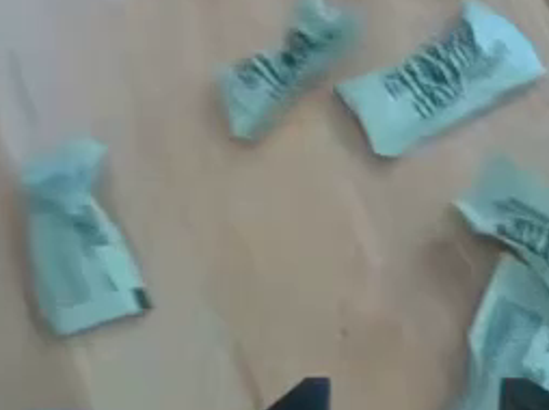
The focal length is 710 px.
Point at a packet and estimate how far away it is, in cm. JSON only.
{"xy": [413, 98], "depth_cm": 21.4}
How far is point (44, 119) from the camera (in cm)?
22.4
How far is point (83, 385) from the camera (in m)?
0.203
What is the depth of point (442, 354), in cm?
19.9
